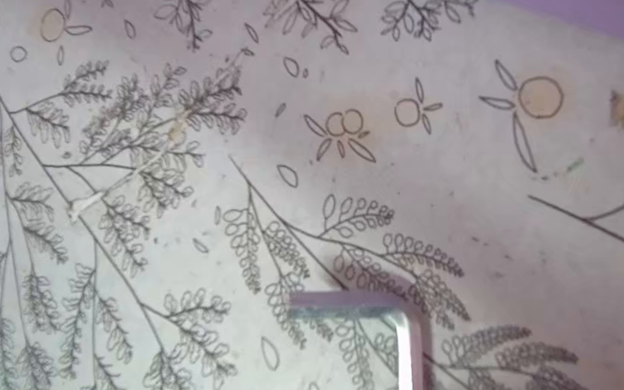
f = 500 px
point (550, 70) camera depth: 3.6 inches
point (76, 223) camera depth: 5.8 inches
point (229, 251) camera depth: 4.9 inches
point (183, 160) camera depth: 5.2 inches
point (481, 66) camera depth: 3.9 inches
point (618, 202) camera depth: 3.3 inches
